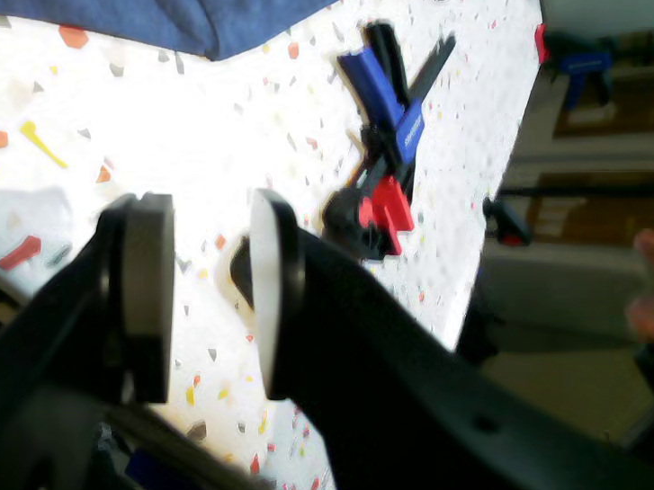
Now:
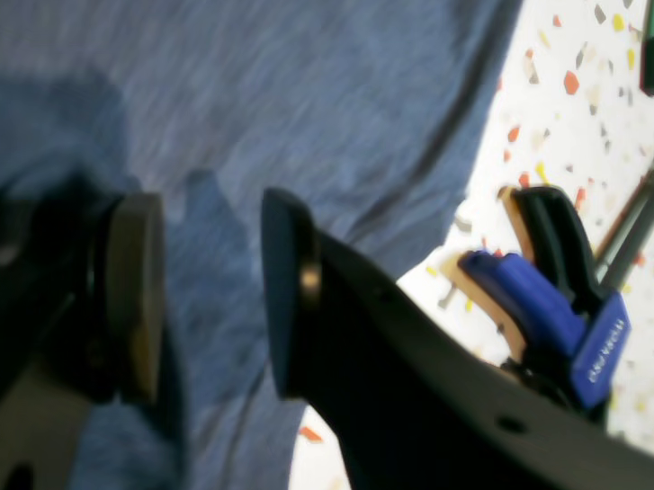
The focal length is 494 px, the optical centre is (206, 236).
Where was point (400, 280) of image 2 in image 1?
[306, 55]
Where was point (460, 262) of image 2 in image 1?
[338, 57]
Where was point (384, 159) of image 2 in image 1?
out of view
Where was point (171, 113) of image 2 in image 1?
out of view
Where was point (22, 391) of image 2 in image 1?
on the gripper
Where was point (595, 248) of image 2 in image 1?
[407, 82]
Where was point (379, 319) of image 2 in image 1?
on the gripper
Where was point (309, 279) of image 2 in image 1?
on the gripper
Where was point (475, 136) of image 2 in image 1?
out of view
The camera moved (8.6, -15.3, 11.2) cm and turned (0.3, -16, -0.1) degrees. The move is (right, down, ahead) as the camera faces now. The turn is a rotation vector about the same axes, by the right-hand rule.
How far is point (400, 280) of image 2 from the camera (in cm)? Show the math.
Match in image 1: (306, 55)
Lens distortion: small
Corrected for the turn = (306, 55) rotated by (-0.3, 16, 0.1) degrees = (463, 40)
Shift in y = 40 - 280 = -240 px
Pixels from centre = 40 - 236 = -196 px
Depth = (focal length × move down - pixels from centre × move ahead) / shift = (494 × (-15.3) - (-196) × 11.2) / (-240) = (-7558.2 - (-2195.2)) / (-240) = -5363 / (-240) = 22.3 cm
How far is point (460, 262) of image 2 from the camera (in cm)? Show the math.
Match in image 1: (338, 57)
Lens distortion: small
Corrected for the turn = (338, 57) rotated by (-0.3, 16, 0.1) degrees = (502, 38)
Shift in y = 38 - 262 = -224 px
Pixels from centre = 38 - 236 = -198 px
Depth = (focal length × move down - pixels from centre × move ahead) / shift = (494 × (-15.3) - (-198) × 11.2) / (-224) = (-7558.2 - (-2217.6)) / (-224) = -5340.6 / (-224) = 23.8 cm
